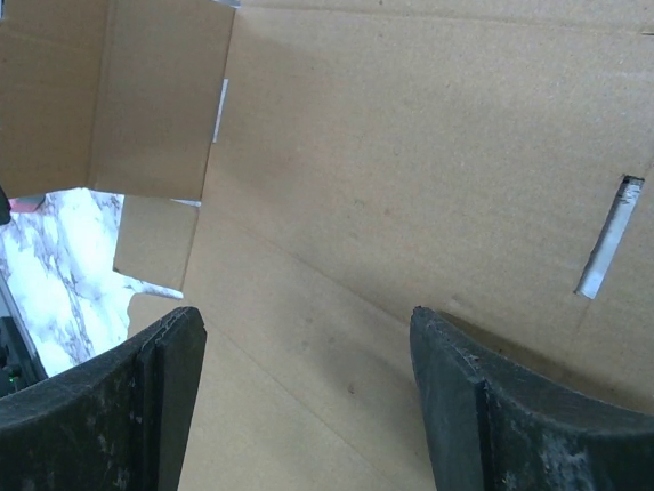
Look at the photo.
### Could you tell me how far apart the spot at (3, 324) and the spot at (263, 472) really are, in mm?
409 mm.

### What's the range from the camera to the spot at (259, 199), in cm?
21.3 cm.

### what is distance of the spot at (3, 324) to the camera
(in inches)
19.2 in.

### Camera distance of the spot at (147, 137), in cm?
21.6 cm.

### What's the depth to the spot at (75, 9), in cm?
17.8 cm.

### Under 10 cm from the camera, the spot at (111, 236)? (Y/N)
N.

